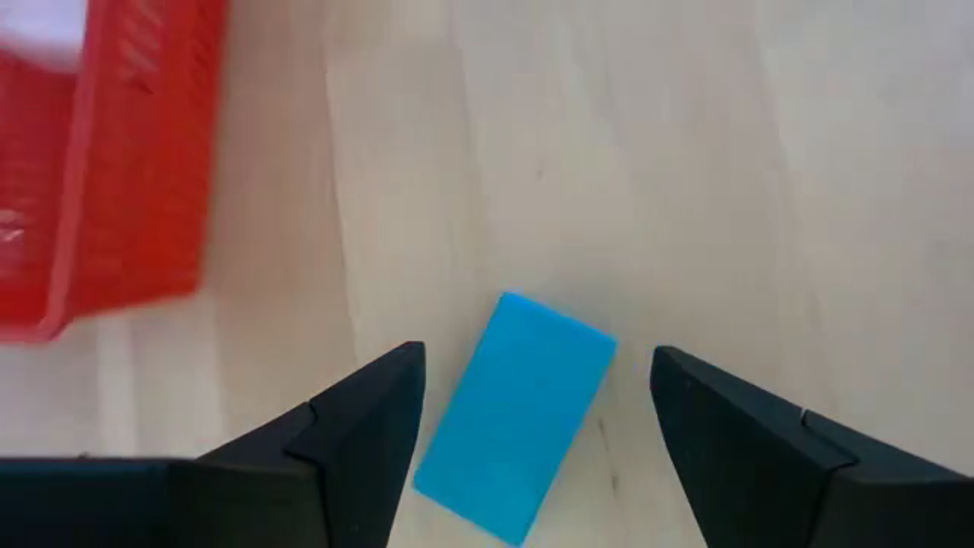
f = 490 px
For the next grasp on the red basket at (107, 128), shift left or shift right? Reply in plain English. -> With the gripper as reference, the red basket sits to the left.
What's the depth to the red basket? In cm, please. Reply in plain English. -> The red basket is at a depth of 12.1 centimetres.
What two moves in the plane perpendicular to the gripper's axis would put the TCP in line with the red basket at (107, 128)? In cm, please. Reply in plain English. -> To center the red basket at (107, 128) on the tool axis, the gripper moves 10.6 centimetres to the left and 4.9 centimetres up.
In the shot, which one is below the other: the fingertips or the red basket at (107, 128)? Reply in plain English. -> The fingertips appear below the red basket at (107, 128) in the shot.
